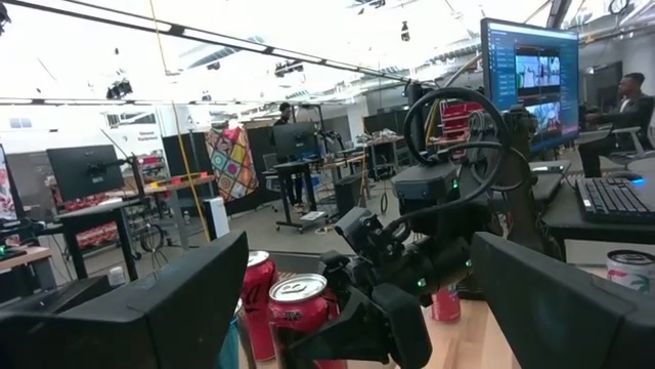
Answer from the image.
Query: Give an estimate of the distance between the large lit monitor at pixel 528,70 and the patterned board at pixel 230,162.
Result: ~544 centimetres
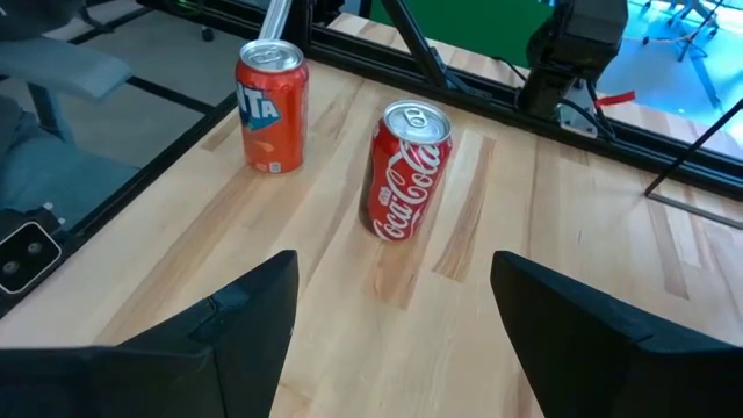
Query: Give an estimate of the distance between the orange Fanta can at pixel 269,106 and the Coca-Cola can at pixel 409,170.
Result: ~14 centimetres
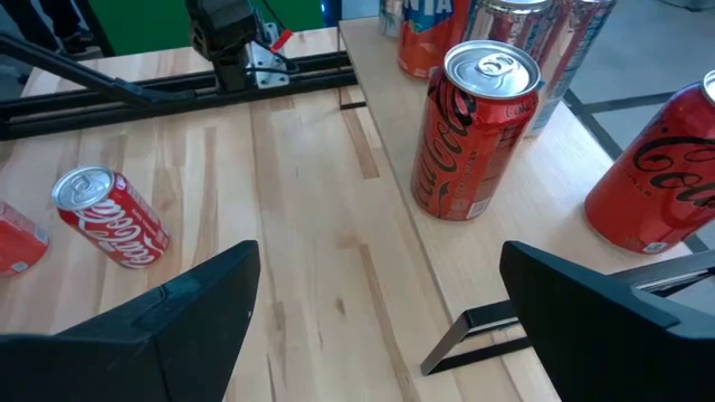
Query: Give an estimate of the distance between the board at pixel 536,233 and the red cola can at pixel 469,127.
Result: ~13 centimetres
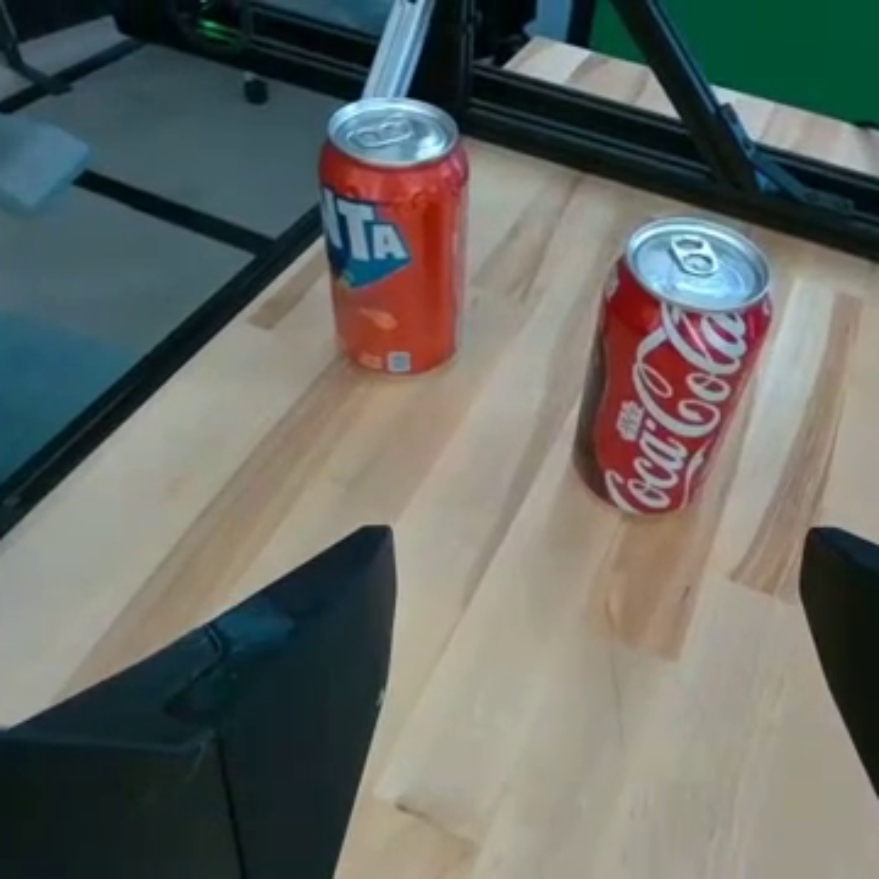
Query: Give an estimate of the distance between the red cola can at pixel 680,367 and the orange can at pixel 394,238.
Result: ~14 centimetres
